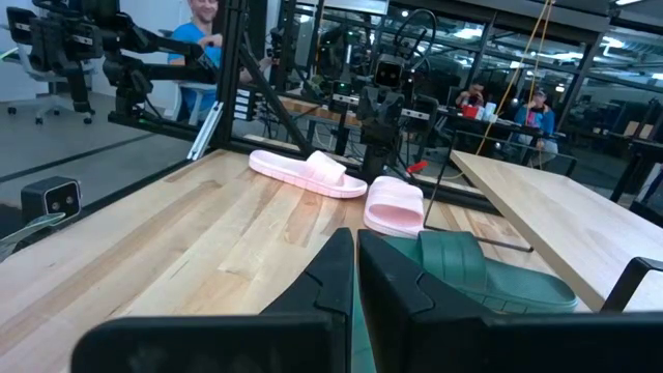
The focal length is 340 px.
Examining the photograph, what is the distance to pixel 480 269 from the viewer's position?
0.408 m

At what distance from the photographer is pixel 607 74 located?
13.530ft

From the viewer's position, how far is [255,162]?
69.4cm

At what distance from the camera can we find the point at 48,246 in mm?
352

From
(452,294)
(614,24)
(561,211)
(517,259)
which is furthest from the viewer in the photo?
(614,24)

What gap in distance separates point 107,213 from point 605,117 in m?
5.247

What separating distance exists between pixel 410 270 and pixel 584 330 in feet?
0.134

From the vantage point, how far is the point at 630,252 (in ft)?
0.961

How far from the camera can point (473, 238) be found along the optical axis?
0.461m

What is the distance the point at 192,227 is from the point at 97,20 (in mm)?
448

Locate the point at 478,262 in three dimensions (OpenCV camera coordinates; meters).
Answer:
(0.181, 0.097, 0.415)

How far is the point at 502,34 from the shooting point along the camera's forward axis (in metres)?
4.116

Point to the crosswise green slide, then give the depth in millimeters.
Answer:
(487,271), 409 millimeters

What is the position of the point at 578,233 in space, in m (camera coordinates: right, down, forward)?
(0.229, 0.046, 0.309)

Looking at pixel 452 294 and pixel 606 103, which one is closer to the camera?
pixel 452 294

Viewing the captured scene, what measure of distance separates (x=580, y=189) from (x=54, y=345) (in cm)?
62.8

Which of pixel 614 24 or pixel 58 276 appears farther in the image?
pixel 614 24

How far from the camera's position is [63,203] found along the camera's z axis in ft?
1.230
